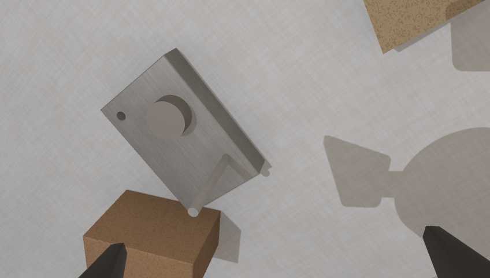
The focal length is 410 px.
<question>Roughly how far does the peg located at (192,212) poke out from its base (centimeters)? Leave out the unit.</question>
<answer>5.9</answer>
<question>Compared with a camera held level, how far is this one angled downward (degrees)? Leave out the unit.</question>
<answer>61</answer>
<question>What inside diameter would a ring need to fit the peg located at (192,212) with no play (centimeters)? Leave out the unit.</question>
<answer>0.6</answer>
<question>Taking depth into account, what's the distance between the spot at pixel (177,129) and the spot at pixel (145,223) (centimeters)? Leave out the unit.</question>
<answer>7.8</answer>
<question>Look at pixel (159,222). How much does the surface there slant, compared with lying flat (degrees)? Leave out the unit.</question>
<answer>90</answer>
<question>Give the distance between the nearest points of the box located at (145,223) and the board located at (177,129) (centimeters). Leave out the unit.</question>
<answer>0.5</answer>
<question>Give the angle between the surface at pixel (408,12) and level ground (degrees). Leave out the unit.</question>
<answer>26</answer>
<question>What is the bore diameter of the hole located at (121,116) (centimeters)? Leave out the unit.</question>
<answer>0.6</answer>
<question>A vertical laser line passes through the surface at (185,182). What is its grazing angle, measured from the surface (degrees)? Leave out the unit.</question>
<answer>90</answer>
